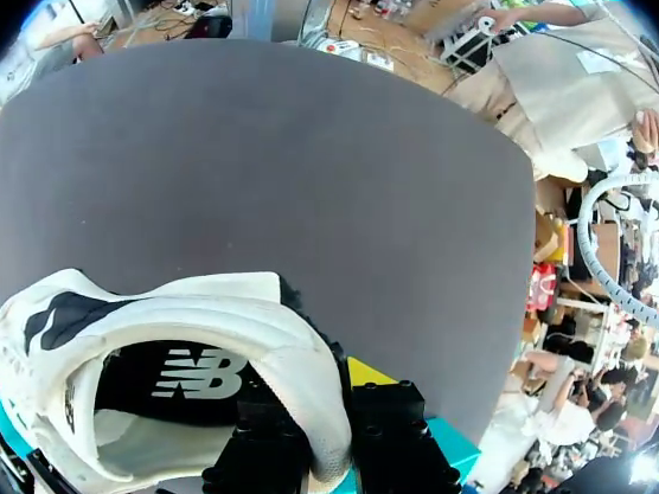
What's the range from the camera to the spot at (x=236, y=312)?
83 millimeters.
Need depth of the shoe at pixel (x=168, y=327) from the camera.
65 millimeters.
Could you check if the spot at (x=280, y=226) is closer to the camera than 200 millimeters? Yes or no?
No.
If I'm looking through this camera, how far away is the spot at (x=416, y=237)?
377 millimeters.
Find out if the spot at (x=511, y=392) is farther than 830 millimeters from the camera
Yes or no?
Yes.
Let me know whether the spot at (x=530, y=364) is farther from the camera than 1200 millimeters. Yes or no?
Yes.
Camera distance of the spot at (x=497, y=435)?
1503 millimeters.
